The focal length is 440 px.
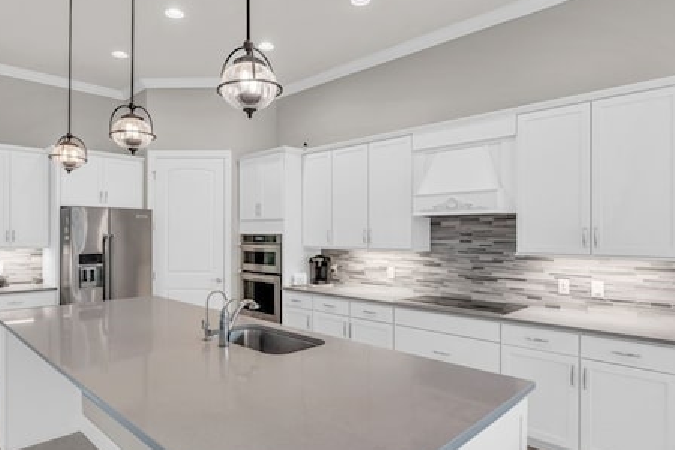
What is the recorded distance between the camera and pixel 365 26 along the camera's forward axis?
3.90 metres

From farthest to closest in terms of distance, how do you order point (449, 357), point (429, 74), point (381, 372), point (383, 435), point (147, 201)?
point (147, 201), point (429, 74), point (449, 357), point (381, 372), point (383, 435)

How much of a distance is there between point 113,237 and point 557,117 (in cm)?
411

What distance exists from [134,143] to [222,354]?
1303 mm

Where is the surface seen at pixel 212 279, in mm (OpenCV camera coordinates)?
(-1443, 630, 4931)

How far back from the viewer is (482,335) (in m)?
3.10

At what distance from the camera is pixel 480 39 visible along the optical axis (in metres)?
3.86

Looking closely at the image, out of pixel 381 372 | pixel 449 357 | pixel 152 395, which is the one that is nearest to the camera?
pixel 152 395

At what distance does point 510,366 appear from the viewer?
2.97 m

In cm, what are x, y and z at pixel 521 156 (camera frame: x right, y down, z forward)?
(127, -47, 323)

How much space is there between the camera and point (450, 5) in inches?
141

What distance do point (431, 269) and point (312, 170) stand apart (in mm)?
1583

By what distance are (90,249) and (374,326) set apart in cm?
295

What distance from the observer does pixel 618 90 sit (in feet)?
9.31

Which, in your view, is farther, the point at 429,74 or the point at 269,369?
the point at 429,74

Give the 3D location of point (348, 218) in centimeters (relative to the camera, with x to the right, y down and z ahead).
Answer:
(10, -6, 432)

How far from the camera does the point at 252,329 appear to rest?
7.88 feet

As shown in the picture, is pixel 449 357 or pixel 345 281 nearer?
pixel 449 357

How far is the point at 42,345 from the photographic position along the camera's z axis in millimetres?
1918

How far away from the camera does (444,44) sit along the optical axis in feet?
13.4

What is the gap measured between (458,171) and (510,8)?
1.34 metres

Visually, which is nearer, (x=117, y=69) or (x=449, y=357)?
(x=449, y=357)

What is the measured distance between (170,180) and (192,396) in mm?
3998
